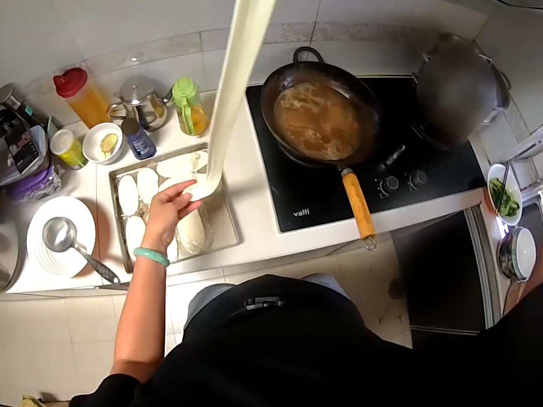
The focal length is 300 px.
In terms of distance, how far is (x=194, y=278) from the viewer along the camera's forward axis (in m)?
1.457

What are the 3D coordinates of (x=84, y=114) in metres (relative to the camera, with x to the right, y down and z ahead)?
(-0.497, -0.248, 0.665)

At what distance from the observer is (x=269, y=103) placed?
72.4 cm

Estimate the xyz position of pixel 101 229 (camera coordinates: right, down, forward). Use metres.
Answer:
(-0.436, 0.068, 0.680)

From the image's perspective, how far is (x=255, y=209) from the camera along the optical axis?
29.71 inches

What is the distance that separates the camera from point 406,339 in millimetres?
1337

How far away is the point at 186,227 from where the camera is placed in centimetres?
70.6

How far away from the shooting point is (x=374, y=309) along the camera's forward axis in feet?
4.888

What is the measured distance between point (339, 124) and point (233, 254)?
16.79 inches

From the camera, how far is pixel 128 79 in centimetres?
66.4

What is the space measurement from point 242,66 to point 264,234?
525 mm

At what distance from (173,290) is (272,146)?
1018 mm

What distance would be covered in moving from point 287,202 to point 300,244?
0.358 ft

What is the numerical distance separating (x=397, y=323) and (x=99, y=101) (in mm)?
1671

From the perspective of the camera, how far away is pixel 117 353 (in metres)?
0.371

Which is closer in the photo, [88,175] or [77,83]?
[77,83]

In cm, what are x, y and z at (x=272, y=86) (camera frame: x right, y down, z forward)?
(1.1, -30.2, 73.3)

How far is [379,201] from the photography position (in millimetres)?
1123

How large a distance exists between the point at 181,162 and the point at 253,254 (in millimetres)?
304
